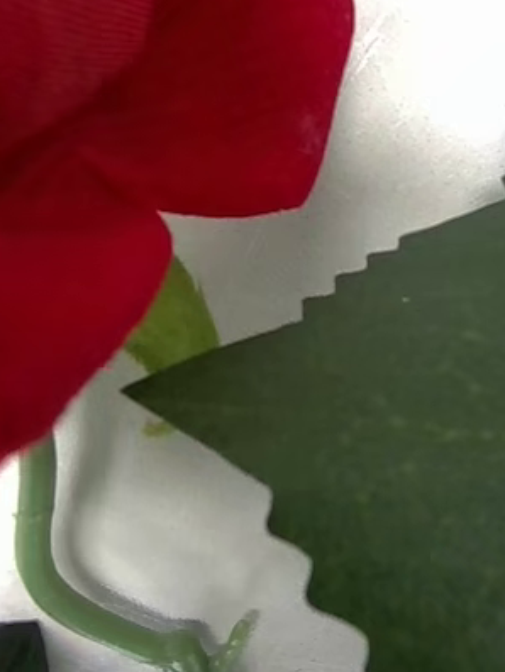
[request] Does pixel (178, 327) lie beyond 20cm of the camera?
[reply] Nope
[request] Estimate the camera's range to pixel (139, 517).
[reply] About 9.4cm
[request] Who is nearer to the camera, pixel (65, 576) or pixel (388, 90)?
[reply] Pixel (388, 90)
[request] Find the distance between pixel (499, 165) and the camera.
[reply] About 7.7cm
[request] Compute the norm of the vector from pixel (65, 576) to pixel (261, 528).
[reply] About 2.9cm
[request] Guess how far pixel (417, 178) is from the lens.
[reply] About 7.7cm
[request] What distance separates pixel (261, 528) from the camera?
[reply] About 9.6cm
